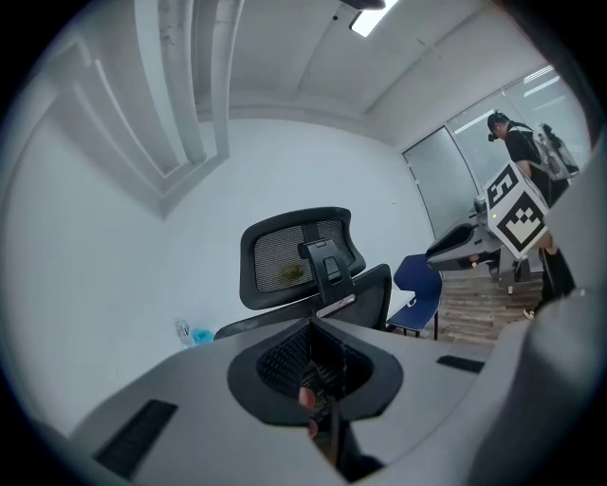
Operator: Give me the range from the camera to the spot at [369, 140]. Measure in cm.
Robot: 171.7 centimeters
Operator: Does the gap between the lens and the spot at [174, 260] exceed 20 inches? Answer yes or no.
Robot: yes
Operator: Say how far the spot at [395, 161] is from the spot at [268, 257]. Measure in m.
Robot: 2.612 meters
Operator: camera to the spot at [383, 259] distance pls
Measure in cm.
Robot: 133.5 centimeters
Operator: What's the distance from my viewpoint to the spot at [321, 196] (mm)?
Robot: 1176 millimeters
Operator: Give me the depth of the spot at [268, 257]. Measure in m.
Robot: 0.281 meters
